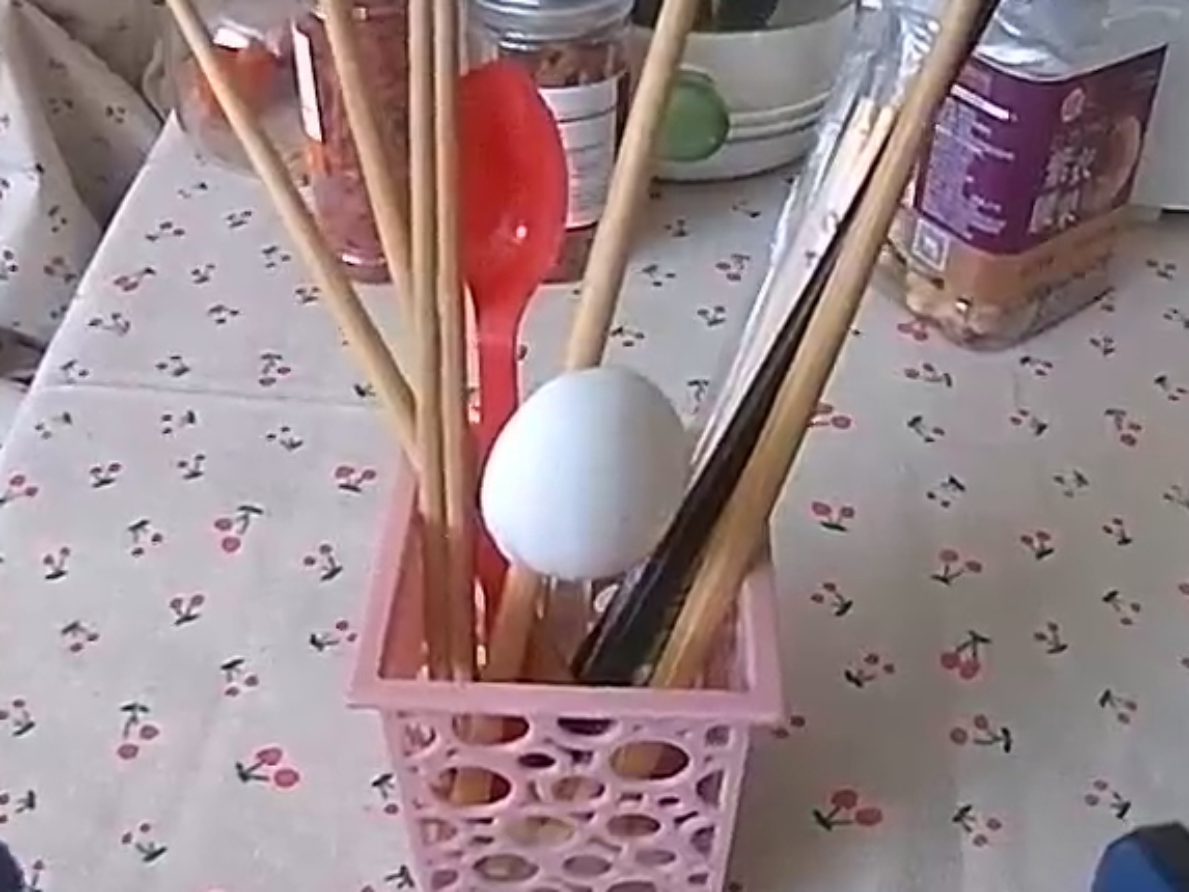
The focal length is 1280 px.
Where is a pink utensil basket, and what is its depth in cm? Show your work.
Position in the image: (557, 810)
Endpoints: (351, 684), (744, 780)
Size in pixels = sqrt((744 - 351)^2 + (780 - 684)^2) = 405 px
True size ≈ 7.6 cm
Distance = focal length * true size / size in pixels = 1280 * 7.6 / 405 = 24.0 cm
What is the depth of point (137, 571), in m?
0.37
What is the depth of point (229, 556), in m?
0.38
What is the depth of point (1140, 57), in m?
0.39
